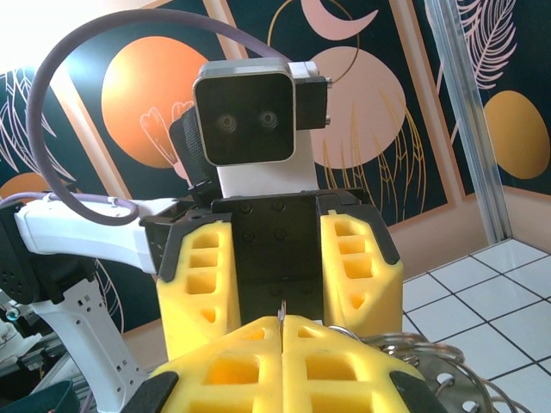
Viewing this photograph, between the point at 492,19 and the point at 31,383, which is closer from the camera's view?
the point at 492,19

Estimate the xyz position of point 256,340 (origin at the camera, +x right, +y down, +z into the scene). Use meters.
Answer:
(-0.004, 0.029, 0.077)

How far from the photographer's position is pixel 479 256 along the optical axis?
2.394 ft

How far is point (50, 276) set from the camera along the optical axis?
38.5cm

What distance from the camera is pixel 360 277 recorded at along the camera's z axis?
0.405 ft

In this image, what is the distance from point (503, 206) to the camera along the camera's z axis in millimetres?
761

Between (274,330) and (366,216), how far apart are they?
0.268 feet

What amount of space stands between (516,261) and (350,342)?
75.4 cm

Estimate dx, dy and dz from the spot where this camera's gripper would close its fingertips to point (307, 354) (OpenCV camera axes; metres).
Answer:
(0.005, -0.005, -0.023)

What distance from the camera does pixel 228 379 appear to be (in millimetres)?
73

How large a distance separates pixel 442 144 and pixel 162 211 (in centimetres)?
66.7

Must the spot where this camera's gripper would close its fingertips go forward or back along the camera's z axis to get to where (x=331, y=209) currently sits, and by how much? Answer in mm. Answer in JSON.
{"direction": "forward", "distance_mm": 60}

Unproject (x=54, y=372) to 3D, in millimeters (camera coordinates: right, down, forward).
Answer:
(-639, 472, 975)

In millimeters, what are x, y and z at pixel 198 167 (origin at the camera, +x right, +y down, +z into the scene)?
(-57, -32, 253)

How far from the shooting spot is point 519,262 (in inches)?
25.95

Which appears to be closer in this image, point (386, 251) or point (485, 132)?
point (386, 251)

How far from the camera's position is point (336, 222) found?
0.144 metres

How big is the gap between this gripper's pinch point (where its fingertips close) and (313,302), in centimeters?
8.7

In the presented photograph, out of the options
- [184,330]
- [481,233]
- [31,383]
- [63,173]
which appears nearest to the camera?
[184,330]

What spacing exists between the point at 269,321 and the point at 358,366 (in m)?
0.026

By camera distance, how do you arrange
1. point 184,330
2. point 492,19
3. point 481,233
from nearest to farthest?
point 184,330
point 492,19
point 481,233

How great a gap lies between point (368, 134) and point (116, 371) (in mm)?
637

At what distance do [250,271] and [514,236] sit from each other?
81.8 cm

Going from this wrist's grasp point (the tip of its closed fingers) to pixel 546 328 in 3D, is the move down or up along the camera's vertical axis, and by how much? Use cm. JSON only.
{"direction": "down", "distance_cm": 14.1}

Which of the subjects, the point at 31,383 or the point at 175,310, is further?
the point at 31,383

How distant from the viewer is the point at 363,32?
2.280 ft

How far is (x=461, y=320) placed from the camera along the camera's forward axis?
0.579 meters
